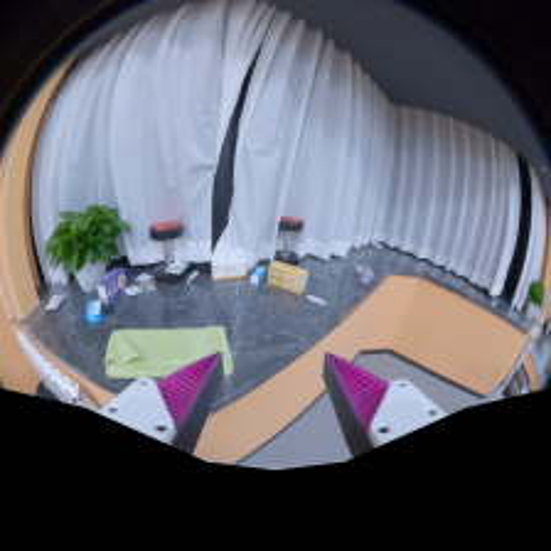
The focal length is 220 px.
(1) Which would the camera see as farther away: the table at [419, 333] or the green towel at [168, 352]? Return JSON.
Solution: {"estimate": "table"}
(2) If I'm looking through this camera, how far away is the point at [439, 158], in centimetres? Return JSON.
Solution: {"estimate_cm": 129.5}
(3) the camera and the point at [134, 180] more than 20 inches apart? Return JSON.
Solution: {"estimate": true}
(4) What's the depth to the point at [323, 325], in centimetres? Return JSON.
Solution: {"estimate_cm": 77.8}
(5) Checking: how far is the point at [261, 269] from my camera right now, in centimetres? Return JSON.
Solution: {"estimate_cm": 106.1}
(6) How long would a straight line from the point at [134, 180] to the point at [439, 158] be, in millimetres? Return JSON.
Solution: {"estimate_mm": 2293}
